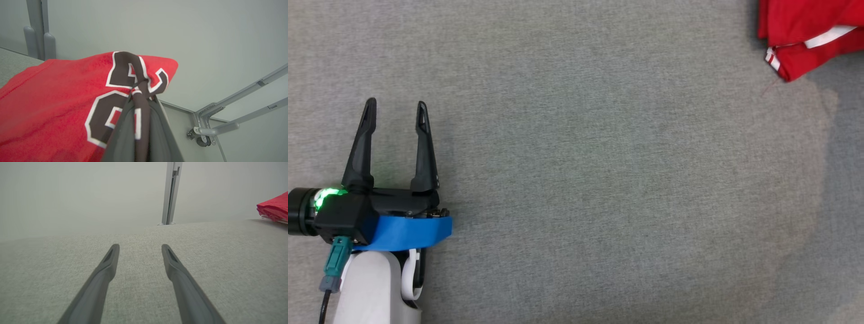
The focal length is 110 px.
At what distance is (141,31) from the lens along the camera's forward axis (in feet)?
1.239

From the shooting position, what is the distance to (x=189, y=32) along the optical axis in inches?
14.67

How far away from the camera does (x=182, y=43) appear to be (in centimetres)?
39.9

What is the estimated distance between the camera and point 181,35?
37.8 cm

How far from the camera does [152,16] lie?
0.342m

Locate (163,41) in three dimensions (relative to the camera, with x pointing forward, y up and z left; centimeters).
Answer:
(39.6, 13.2, -7.1)

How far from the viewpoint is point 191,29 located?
36.7 centimetres

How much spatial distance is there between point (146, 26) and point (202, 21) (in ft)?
0.592

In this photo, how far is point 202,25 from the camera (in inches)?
14.27

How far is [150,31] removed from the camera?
1.228ft

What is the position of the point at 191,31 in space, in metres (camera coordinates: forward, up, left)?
(0.372, 0.159, -0.164)

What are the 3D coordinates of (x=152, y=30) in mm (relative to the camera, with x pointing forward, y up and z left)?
(370, 163, -31)

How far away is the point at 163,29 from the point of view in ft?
1.198
